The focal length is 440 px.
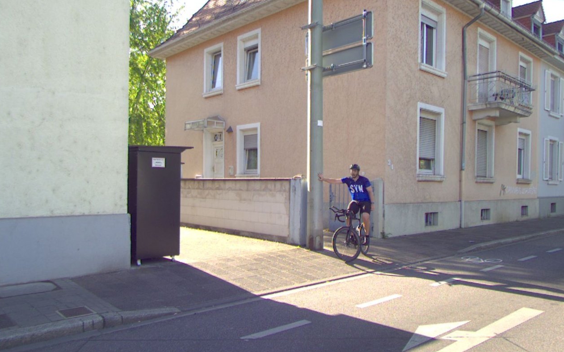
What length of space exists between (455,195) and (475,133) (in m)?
2.53

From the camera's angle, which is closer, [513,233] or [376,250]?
[376,250]

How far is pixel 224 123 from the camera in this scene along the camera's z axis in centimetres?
1737

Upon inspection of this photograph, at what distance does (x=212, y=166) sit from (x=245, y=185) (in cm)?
744

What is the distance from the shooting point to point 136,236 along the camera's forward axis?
7222 millimetres

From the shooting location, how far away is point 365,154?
12944mm

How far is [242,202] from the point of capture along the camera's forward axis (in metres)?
11.4

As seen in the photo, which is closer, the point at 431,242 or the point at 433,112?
the point at 431,242

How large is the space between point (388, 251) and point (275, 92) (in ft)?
24.4

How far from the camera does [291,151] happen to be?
14935mm

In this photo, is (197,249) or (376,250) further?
(376,250)

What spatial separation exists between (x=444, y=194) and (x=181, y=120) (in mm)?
11230

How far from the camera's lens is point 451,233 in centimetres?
1344

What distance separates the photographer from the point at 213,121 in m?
18.0

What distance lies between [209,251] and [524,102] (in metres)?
16.8

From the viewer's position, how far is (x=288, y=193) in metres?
10.2

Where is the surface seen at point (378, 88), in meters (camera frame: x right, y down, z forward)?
(2.64, -2.34, 12.68)

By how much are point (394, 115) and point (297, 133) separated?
3.31 metres

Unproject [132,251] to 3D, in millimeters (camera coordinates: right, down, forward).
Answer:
(-2460, 1199, 7057)

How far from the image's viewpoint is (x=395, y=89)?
12750 mm

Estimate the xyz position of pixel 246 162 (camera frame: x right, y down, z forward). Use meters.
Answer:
(-1.39, -0.50, 16.94)

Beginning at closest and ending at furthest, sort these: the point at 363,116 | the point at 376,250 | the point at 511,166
the point at 376,250 → the point at 363,116 → the point at 511,166

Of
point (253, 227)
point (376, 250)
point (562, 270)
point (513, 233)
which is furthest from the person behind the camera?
point (513, 233)
